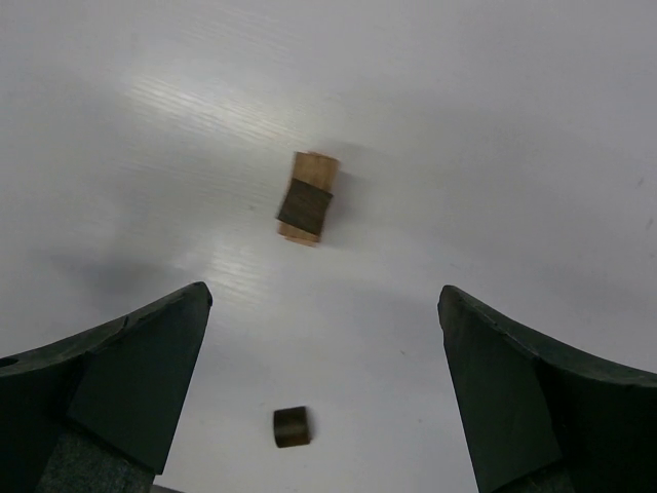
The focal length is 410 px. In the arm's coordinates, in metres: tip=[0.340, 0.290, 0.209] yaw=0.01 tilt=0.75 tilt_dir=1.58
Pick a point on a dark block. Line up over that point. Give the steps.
Dark block: pixel (304, 207)
Where the gripper would land: (333, 236)
Gap right in the image ≈ -0.018 m
Gap up in the image ≈ 0.027 m
Image right, in the arm's axes = (cos(yaw), sin(yaw)) = (cos(0.01), sin(0.01)) = (1.000, 0.010)
Image up, in the arm's axes = (-sin(yaw), cos(yaw)) = (-0.010, 1.000)
Move = gap right × image right + gap up × image up = -0.018 × (1.000, 0.010) + 0.027 × (-0.010, 1.000) = (-0.018, 0.027) m
Goal = tip + move = (0.340, 0.290) + (-0.018, 0.027) = (0.322, 0.317) m
Distance to move = √((-0.018)² + 0.027²) = 0.032 m
Already lined up (within 0.02 m)? 0.032 ≥ 0.02, so no
